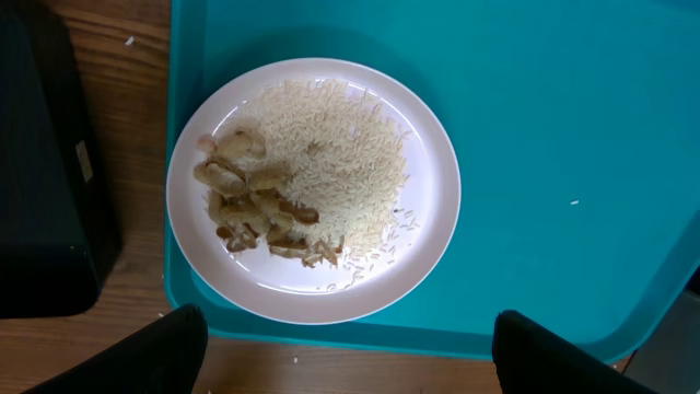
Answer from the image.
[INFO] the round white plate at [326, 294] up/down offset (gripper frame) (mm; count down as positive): 114
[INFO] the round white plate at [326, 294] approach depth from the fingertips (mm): 141
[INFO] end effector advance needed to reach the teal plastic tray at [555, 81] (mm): 167
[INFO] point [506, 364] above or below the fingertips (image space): below
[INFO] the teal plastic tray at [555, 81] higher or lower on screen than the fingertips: higher
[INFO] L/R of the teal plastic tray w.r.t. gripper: right
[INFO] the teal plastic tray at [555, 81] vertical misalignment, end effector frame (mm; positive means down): -40
